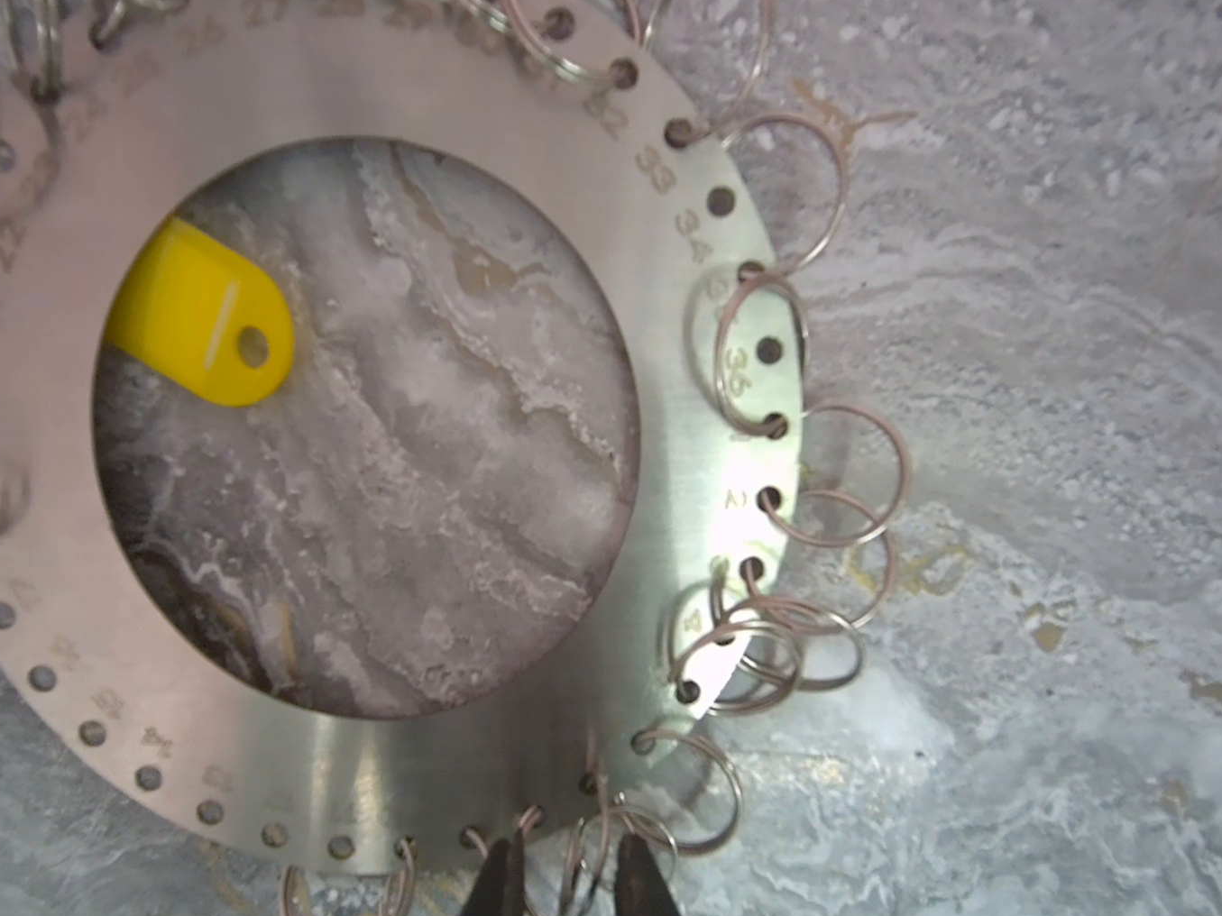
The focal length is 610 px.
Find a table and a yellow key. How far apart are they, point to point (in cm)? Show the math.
Table: pixel (1116, 552), depth ≈ 10.9 cm
Yellow key: pixel (199, 326), depth ≈ 9.6 cm
Gap across the image ≈ 16.0 cm
Depth gap = 10.9 - 9.6 = 1.3 cm
Straight-line distance = √(gap across the image² + depth gap²) = √(16.0² + 1.3²) = 16.1 cm
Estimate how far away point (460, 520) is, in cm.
10.6
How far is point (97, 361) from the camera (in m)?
0.098
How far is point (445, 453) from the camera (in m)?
0.104
